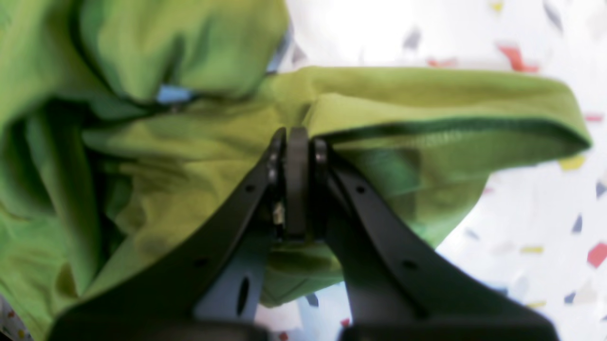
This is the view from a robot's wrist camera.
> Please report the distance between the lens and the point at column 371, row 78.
About 110 mm from the camera.
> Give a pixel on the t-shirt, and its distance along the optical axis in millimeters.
column 165, row 156, 131 mm
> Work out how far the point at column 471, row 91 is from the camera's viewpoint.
Depth: 100 mm.
